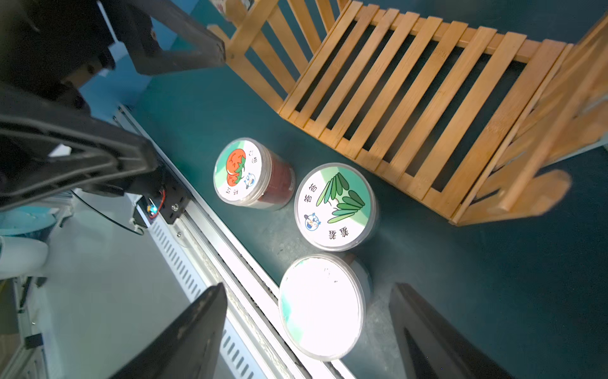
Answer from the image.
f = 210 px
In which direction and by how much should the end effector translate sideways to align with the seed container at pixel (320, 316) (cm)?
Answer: Probably 1.4cm to the right.
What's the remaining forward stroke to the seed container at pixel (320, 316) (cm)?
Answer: 5.8cm forward.
